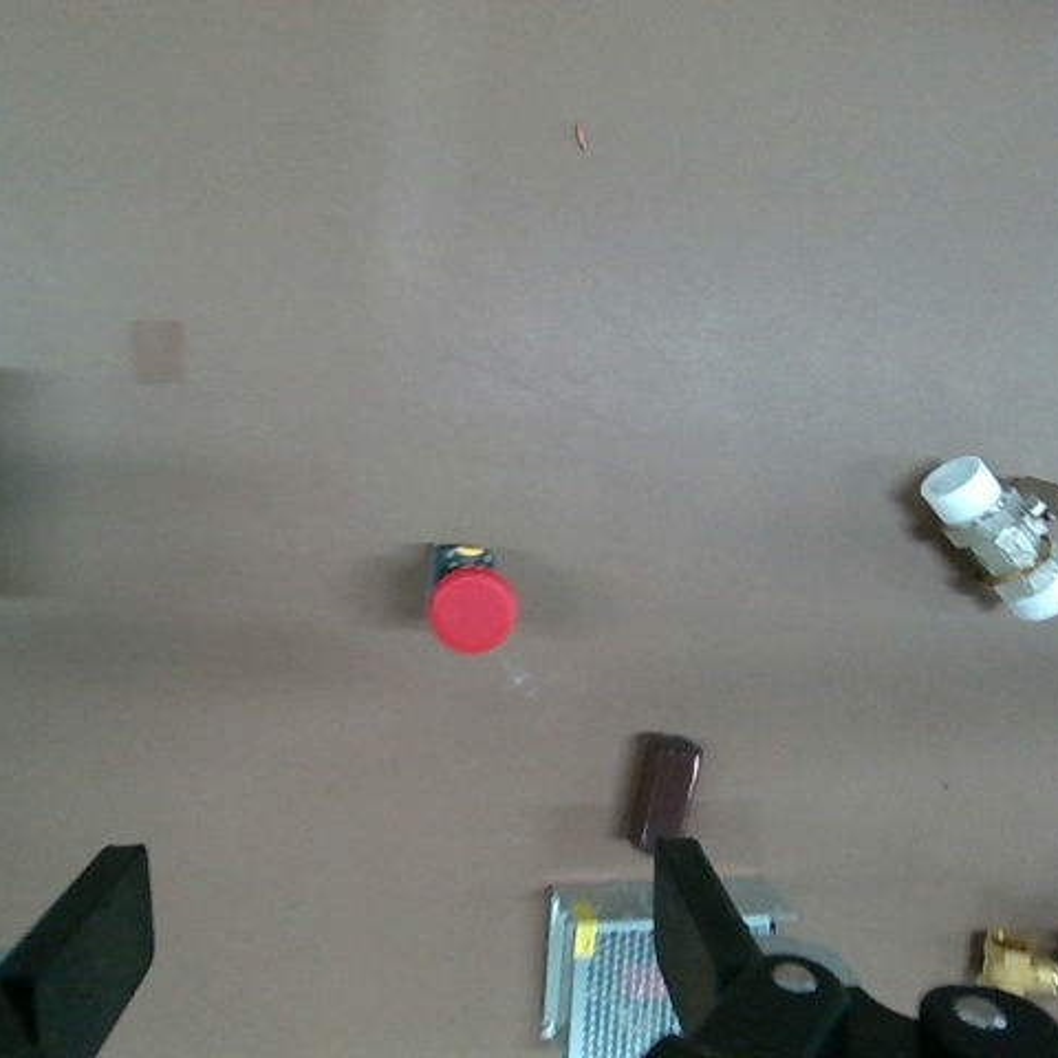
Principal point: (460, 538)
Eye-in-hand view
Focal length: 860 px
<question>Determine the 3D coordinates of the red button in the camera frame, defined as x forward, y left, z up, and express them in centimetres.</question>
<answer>(37.0, -0.4, -2.7)</answer>
